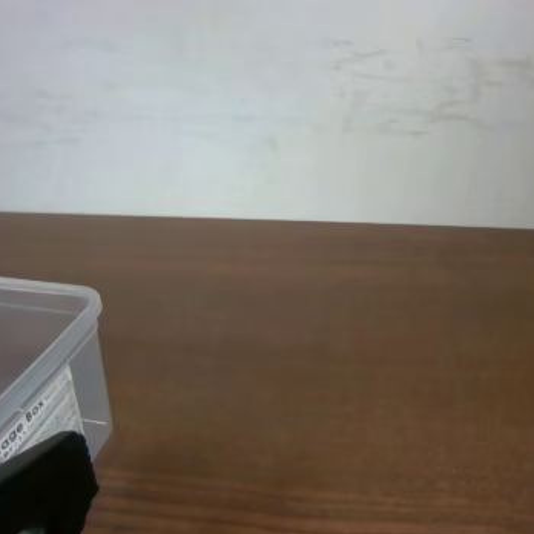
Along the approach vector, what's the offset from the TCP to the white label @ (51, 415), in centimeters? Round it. 12 cm
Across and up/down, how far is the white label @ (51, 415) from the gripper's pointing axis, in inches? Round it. left 5 in and down 4 in
